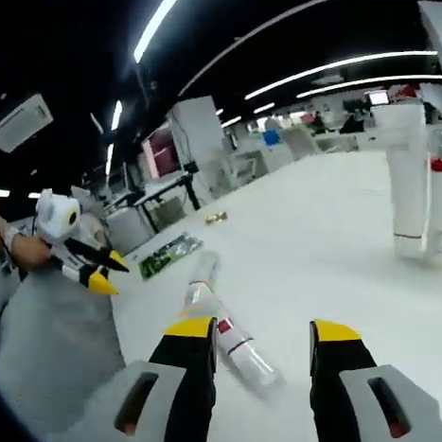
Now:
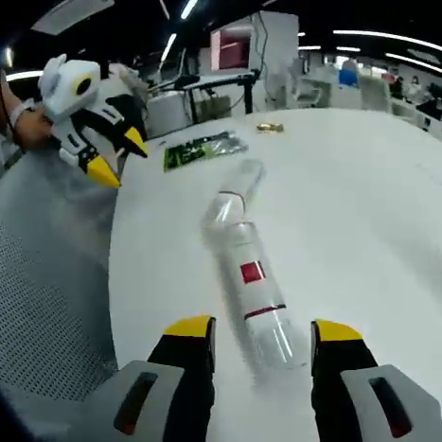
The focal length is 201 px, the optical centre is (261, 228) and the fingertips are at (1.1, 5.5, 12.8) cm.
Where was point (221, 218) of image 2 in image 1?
[195, 301]
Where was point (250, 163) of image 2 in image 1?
[207, 256]
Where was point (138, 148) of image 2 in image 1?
[120, 265]
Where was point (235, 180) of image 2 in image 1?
[199, 272]
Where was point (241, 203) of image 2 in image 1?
[208, 288]
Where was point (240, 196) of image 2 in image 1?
[205, 283]
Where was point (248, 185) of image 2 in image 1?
[209, 273]
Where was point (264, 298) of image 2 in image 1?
[236, 338]
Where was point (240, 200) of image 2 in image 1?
[206, 286]
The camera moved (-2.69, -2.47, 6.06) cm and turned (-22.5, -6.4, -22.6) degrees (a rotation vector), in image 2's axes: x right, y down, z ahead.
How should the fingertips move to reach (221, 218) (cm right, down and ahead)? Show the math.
Same point in image 1: (195, 301)
Lens distortion: too large to triangulate
Depth by eye ~ 18.2 cm
Right of the camera = (x - centre x) * depth / focal length = (221 - 261) * 18.2 / 201 = -3.6 cm
Down from the camera = (y - centre y) * depth / focal length = (218 - 228) * 18.2 / 201 = -0.9 cm
From the fingertips = (right, down, depth) - fingertips = (-3.6, -0.9, 18.2) - (1.1, 5.5, 12.8) = (-4.7, -6.4, 5.4) cm
If I closed now, would that point be between the fingertips? no
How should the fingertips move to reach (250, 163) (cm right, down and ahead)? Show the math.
Same point in image 1: (207, 256)
Lens distortion: too large to triangulate
Depth by eye ~ 24.5 cm
Right of the camera ~ -1.4 cm
Down from the camera ~ -8.3 cm
From the fingertips = (right, down, depth) - fingertips = (-1.4, -8.3, 24.5) - (1.1, 5.5, 12.8) = (-2.5, -13.8, 11.7) cm
If I closed now, would that point be between the fingertips? no
